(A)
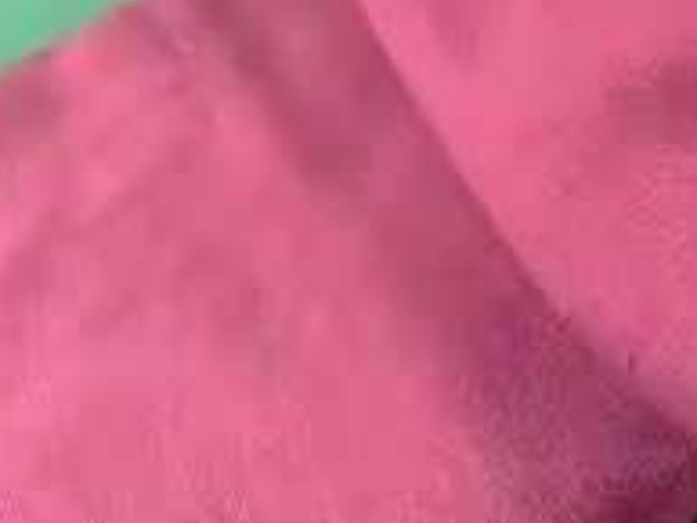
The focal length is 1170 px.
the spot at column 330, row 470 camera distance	13.2 centimetres
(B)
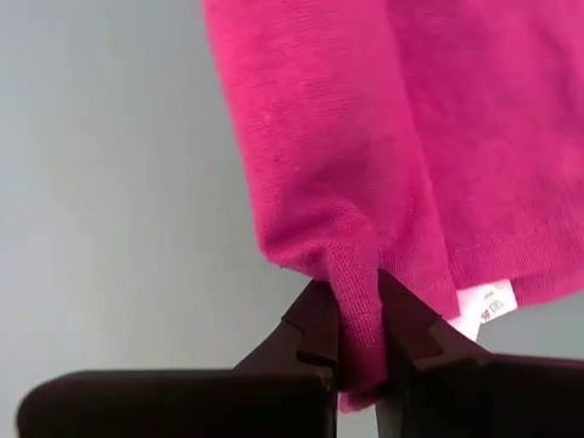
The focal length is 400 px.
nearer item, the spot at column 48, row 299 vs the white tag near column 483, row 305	the white tag near column 483, row 305
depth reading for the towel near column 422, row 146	12.9 centimetres
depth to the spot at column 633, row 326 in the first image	10.2 centimetres
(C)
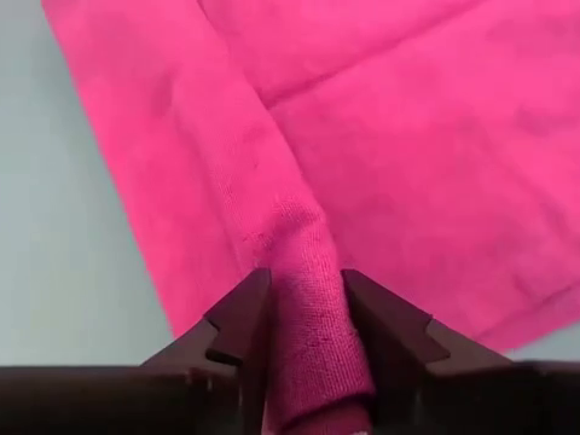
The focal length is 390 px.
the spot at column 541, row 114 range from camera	16.6 centimetres
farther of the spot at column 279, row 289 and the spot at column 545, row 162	the spot at column 545, row 162
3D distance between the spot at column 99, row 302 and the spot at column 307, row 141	11.2 centimetres
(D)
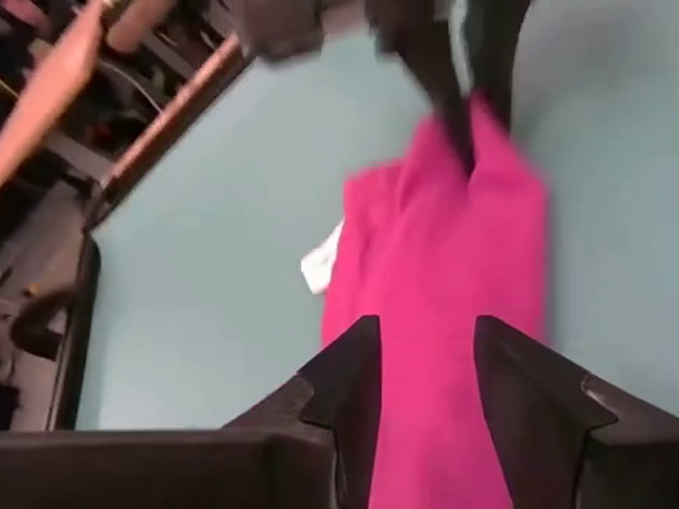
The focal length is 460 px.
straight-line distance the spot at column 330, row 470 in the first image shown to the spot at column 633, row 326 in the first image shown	4.4 centimetres
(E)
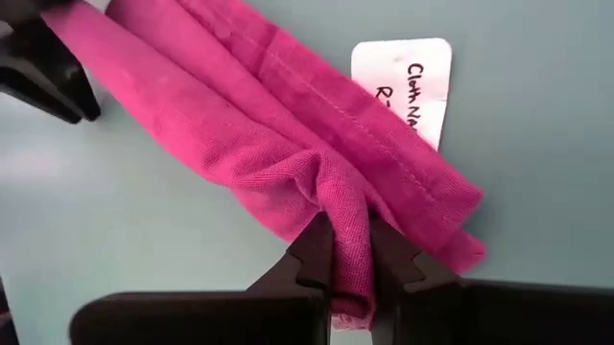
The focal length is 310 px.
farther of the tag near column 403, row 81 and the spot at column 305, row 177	the tag near column 403, row 81
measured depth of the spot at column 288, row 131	13.9 centimetres
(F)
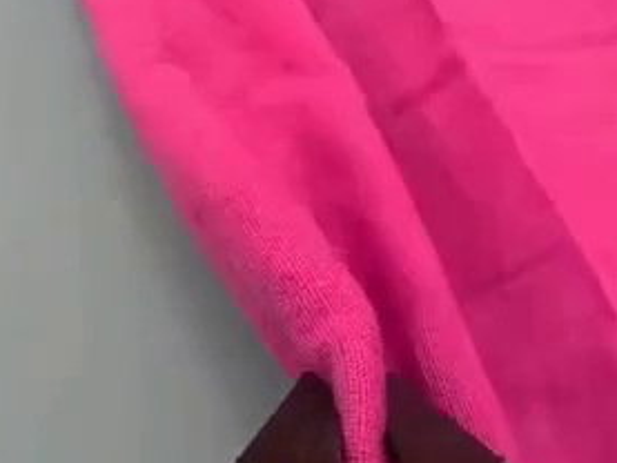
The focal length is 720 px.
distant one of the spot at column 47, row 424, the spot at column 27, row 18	the spot at column 27, row 18
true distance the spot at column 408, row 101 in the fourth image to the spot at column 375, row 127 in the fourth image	2.7 centimetres
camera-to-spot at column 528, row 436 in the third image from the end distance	7.2 centimetres
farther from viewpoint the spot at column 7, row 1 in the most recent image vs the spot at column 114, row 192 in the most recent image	the spot at column 7, row 1 in the most recent image
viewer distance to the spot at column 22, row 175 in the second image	18.8 centimetres
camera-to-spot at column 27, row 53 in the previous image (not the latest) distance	18.5 centimetres
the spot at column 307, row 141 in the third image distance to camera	16.8 centimetres
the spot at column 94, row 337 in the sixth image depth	16.6 centimetres
